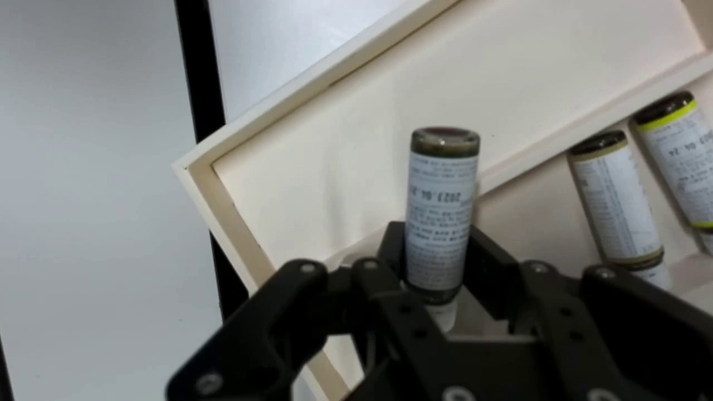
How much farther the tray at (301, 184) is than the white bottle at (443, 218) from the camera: 8.5 cm.
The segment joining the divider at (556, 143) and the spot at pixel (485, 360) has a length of 12.9 cm.
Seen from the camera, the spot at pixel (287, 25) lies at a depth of 21.7 cm.
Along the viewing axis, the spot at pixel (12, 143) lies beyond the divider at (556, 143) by 6.0 cm.
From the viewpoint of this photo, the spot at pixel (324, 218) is 22.7 cm away.
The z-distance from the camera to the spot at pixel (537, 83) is 20.3 cm.
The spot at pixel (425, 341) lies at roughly 8.4 cm from the camera.
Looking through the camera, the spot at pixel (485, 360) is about 9.0 cm away.
